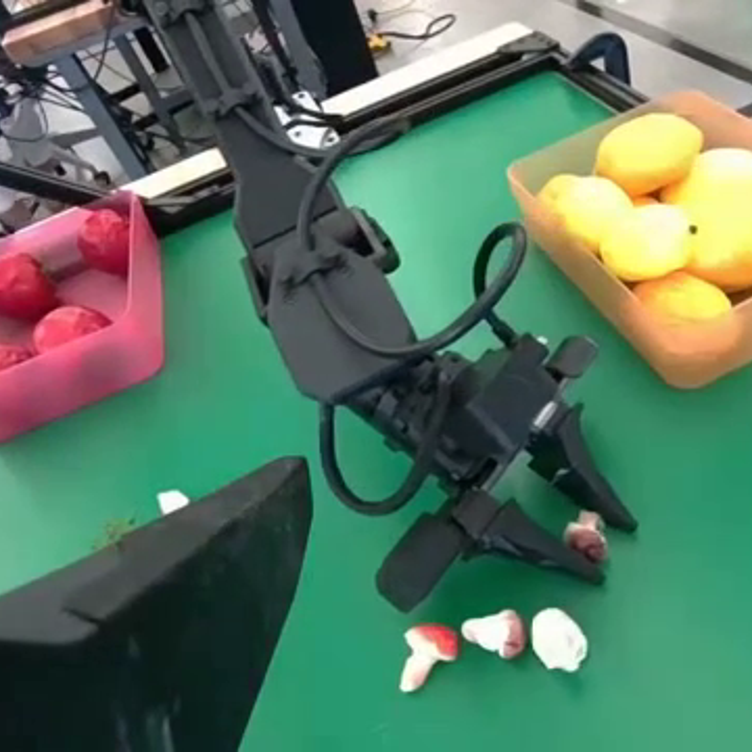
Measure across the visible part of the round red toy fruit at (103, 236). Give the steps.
Real size ~ 6.4 cm
Endpoints: (103, 209), (103, 270)
Apparent size = 270 - 209 = 61 px
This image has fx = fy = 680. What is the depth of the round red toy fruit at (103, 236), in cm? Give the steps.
Depth = focal length * real size / apparent size = 680 * 6.4 / 61 = 71.3 cm
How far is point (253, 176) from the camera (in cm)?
38.7
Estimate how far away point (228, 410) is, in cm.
55.6
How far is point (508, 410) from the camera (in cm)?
34.9
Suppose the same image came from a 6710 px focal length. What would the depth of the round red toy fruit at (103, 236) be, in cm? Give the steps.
Depth = focal length * real size / apparent size = 6710 * 6.4 / 61 = 704.0 cm
